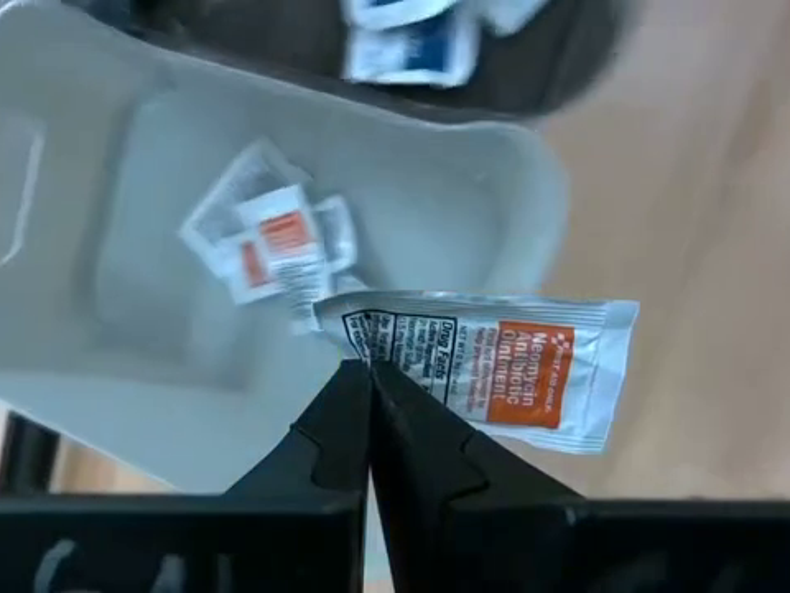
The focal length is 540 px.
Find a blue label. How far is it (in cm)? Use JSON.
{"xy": [428, 32], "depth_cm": 20.4}
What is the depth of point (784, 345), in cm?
19.4
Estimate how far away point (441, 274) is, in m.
0.22
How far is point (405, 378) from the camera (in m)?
0.10
